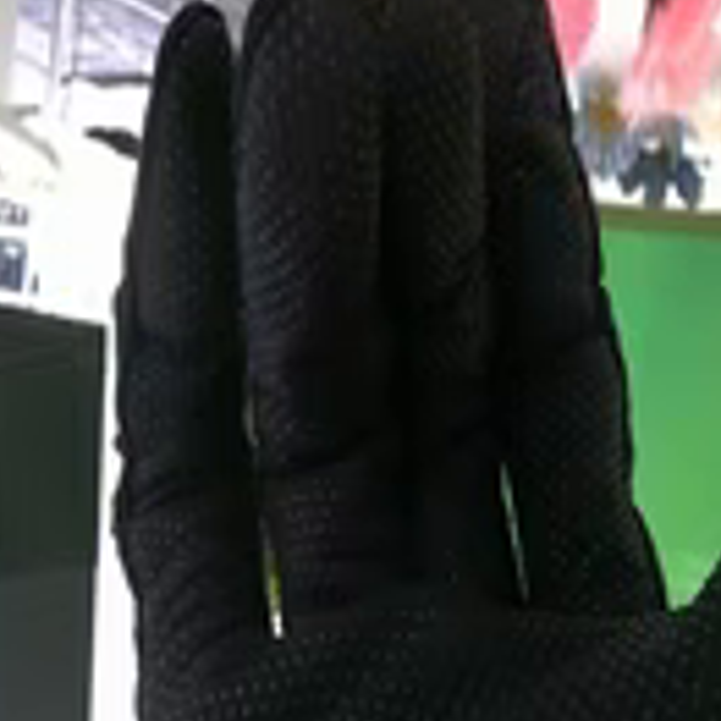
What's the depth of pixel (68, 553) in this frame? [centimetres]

71.3 centimetres

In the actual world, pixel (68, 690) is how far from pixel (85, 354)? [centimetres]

20.2 centimetres

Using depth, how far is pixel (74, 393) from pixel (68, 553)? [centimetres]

9.6 centimetres

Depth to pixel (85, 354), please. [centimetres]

73.1 centimetres

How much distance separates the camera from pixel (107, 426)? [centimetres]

74.8 centimetres

